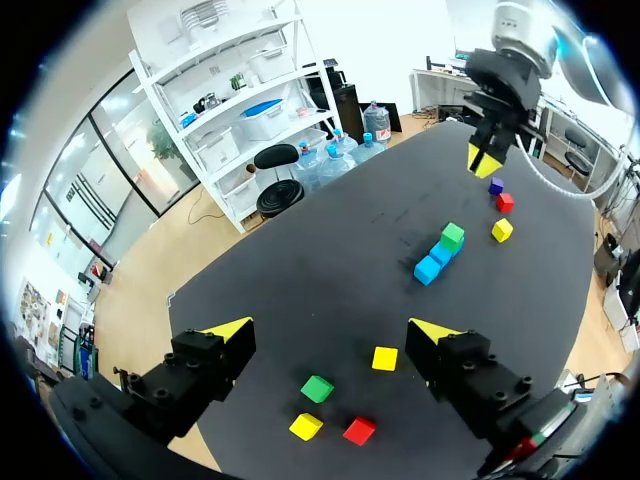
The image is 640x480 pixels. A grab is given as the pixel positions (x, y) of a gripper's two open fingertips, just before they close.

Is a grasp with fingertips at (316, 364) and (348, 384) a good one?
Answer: No

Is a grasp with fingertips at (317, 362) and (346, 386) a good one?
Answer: No

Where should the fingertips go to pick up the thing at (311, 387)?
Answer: [[306, 378], [334, 399]]

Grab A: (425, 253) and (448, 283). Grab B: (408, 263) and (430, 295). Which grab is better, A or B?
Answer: B

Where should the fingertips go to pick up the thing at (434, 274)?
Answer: [[409, 259], [442, 289]]

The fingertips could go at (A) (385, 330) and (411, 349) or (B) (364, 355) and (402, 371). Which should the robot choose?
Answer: B

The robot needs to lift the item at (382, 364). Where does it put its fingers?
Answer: [[367, 357], [402, 362]]

